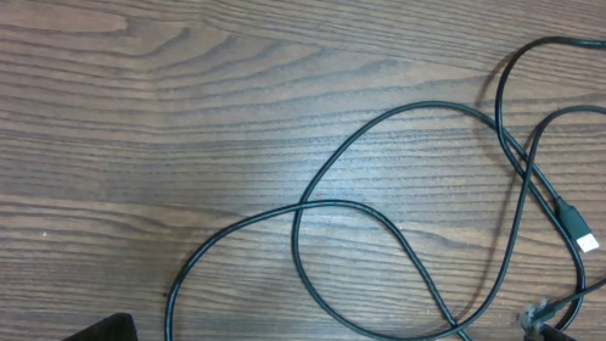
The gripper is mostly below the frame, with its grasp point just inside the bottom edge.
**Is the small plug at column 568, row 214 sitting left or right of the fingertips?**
The answer is right.

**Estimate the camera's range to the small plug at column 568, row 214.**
The small plug at column 568, row 214 sits about 0.305 m away.

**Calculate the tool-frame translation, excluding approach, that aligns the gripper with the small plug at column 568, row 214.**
It's 0.181 m right and 0.073 m down.

